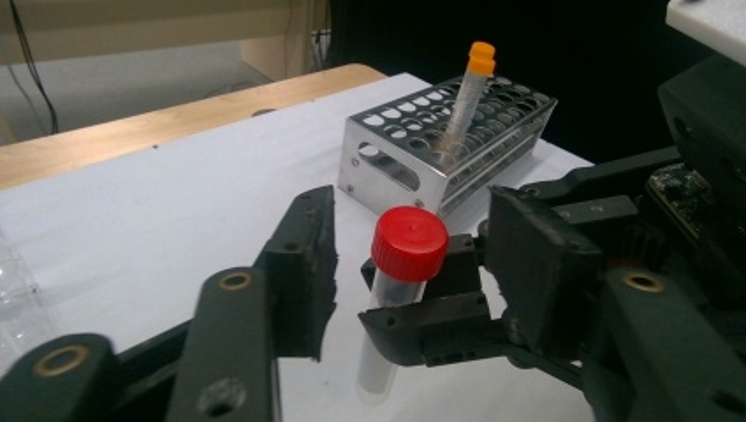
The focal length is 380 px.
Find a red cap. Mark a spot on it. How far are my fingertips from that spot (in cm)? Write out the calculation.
Where the fingertips would meet: at (406, 217), depth ≈ 11.2 cm
Red cap: at (410, 240), depth ≈ 10.5 cm
Ahead = object depth - fingertip depth = 10.5 - 11.2 = -0.7 cm
Right of the fingertips ≈ 0.1 cm
Down from the fingertips ≈ 0.6 cm
Straight-line distance = sqrt(ahead^2 + right^2 + down^2) = sqrt((-0.7)^2 + 0.1^2 + 0.6^2) = 0.9 cm
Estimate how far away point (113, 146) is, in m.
0.39
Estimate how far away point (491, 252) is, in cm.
10.4
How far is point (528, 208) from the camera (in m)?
0.09
